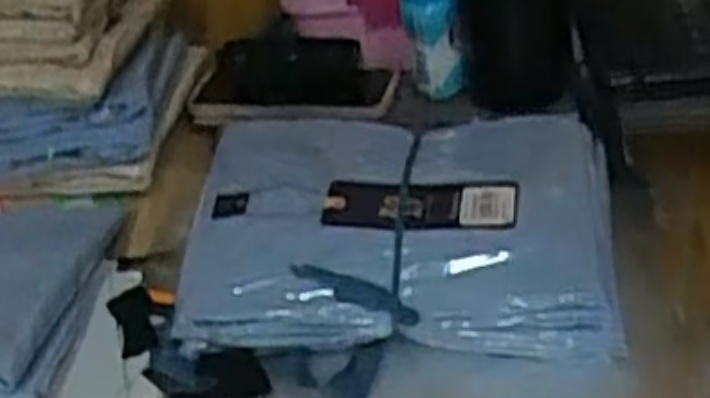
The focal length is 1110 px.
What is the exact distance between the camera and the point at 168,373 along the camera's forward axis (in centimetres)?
66.8

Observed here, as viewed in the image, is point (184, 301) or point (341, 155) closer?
point (184, 301)

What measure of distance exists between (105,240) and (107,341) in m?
0.11

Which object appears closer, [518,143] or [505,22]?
[518,143]

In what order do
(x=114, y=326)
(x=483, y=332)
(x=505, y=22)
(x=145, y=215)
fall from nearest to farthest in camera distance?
(x=483, y=332) → (x=114, y=326) → (x=145, y=215) → (x=505, y=22)

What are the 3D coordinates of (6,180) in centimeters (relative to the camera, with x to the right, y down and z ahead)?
(-24.9, -1.3, 77.7)

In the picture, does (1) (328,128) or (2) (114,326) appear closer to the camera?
(2) (114,326)

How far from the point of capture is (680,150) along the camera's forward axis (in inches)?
32.62

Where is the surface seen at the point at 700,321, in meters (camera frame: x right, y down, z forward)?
(0.319, 0.114, 1.042)

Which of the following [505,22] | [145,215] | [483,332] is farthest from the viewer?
[505,22]

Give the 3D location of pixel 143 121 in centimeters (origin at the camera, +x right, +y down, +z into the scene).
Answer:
(-14.8, -5.4, 76.7)

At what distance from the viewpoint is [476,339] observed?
63.7cm

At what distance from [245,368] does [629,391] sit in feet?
0.73

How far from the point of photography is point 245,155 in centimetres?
76.5

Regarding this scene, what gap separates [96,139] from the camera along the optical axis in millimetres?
755

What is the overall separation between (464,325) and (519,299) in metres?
0.04

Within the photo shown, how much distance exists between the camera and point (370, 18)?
879mm

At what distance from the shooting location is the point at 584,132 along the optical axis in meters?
0.78

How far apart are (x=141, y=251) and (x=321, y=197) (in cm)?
16.5

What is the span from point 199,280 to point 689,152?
38.6cm

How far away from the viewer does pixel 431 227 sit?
67.3 cm

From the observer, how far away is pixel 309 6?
91.9 cm

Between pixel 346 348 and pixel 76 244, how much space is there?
8.45 inches
